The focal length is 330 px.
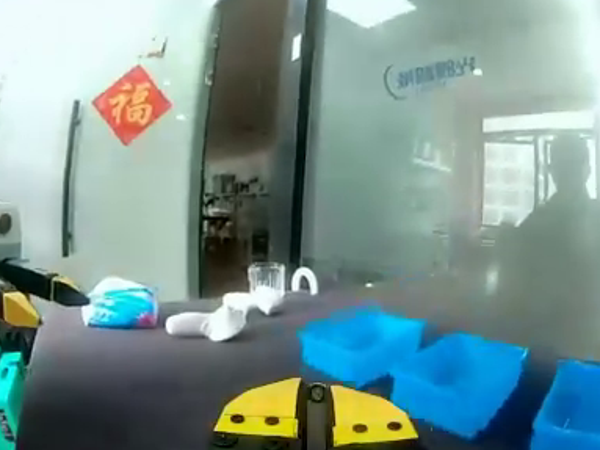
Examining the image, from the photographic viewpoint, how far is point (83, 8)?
126.5 centimetres

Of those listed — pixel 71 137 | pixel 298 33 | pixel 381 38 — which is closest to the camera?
pixel 381 38

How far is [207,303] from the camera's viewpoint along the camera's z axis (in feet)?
2.360

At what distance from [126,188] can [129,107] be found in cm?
43.0

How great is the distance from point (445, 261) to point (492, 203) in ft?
0.501

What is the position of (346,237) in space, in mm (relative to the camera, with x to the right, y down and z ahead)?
(120, 32, 841)

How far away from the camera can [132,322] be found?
506mm

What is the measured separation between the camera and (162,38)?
1.534 m

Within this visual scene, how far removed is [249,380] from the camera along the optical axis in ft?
1.276

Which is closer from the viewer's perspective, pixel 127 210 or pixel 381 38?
pixel 381 38

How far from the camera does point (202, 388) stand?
1.175 feet

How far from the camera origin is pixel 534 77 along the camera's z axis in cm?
44.2

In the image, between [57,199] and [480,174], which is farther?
[57,199]

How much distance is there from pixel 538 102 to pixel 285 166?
69.7 cm

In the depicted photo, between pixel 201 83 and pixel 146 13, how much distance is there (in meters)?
0.574

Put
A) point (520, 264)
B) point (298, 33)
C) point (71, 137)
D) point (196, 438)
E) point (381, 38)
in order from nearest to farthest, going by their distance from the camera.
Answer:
point (196, 438)
point (520, 264)
point (381, 38)
point (298, 33)
point (71, 137)

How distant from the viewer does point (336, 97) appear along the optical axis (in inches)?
34.09

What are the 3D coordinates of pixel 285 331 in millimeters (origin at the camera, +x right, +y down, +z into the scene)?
(-27, 192, 577)

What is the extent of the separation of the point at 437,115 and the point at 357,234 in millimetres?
345

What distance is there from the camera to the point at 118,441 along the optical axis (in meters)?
0.228

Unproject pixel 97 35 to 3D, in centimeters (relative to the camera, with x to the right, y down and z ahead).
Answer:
(-112.2, -102.5, 134.3)

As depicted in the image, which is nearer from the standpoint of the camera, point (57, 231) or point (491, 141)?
point (491, 141)

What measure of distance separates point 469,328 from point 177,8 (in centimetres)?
205.5
